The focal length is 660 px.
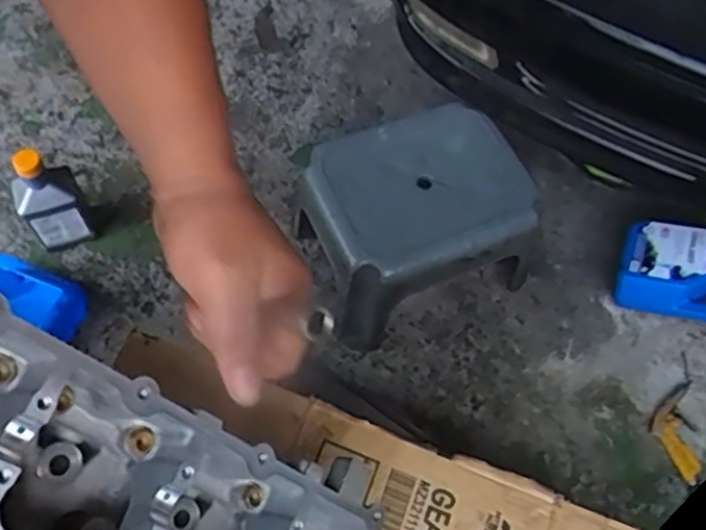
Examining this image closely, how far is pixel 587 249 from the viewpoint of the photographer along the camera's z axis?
1.200 metres

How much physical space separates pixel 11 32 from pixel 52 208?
536mm

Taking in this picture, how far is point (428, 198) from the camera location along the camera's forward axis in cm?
104.6

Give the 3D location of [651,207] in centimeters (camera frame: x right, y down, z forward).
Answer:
(53.3, -10.2, 118.6)

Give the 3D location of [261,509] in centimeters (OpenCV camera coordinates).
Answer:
(-6.4, 17.3, 46.6)

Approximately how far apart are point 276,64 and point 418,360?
0.702 m

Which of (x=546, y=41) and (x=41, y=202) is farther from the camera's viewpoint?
(x=41, y=202)

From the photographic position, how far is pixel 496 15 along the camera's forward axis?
906mm

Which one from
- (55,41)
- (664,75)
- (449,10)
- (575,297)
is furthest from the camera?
(55,41)

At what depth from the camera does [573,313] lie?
1.176 meters

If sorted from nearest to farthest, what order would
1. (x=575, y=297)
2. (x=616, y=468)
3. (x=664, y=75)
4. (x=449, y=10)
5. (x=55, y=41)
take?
(x=664, y=75), (x=449, y=10), (x=616, y=468), (x=575, y=297), (x=55, y=41)

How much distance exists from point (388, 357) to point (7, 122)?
2.817ft

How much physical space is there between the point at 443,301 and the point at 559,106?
378 mm

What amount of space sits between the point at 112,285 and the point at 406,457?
729 millimetres

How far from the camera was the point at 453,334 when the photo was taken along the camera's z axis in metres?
1.134

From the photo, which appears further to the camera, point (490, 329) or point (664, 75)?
point (490, 329)

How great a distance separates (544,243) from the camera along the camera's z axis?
122.8cm

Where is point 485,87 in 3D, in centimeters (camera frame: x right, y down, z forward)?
(21.0, -28.1, 104.7)

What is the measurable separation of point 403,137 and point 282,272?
2.597ft

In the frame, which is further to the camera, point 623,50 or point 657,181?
point 657,181

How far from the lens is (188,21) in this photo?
317mm

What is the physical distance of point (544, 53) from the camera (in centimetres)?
89.0

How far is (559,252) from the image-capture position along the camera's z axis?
1218mm
